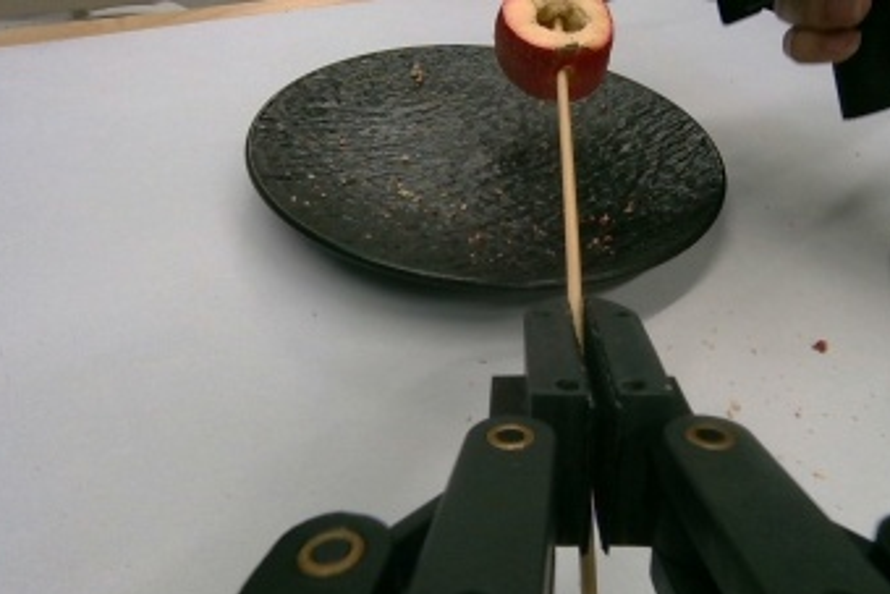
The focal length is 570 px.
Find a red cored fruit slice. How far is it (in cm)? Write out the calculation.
Pixel: (553, 32)
Endpoints: (496, 49), (611, 49)
Apparent size = 611 − 496 = 115 px
Real size ≈ 3.7 cm
Distance from the camera = focal length × real size / apparent size = 570 × 3.7 / 115 = 18.3 cm
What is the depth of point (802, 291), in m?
0.232
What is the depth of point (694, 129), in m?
0.278
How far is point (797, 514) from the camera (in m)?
0.056
